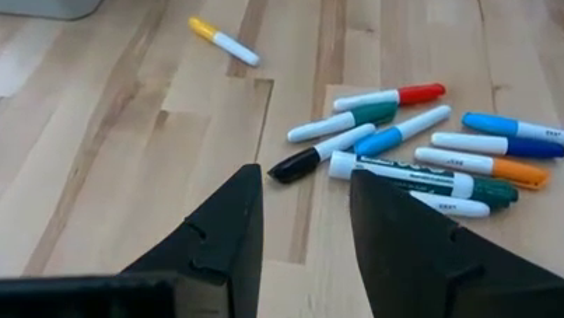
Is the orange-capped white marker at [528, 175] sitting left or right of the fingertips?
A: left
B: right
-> B: right
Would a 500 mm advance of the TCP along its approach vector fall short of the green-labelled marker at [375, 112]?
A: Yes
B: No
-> B: No
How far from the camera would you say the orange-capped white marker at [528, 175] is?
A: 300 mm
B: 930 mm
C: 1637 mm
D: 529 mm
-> A: 300 mm
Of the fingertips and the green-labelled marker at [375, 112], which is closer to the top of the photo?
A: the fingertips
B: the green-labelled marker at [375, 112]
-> B: the green-labelled marker at [375, 112]
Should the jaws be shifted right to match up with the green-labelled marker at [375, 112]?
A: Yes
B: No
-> A: Yes
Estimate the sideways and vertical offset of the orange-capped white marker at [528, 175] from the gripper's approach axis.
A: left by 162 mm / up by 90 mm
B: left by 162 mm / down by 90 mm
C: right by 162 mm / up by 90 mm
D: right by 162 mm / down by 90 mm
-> D: right by 162 mm / down by 90 mm
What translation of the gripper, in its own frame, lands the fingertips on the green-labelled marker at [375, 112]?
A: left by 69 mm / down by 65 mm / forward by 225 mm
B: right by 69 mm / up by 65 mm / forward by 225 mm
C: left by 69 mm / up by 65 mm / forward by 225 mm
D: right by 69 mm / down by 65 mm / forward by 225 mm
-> D: right by 69 mm / down by 65 mm / forward by 225 mm
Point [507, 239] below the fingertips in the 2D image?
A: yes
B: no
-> A: yes
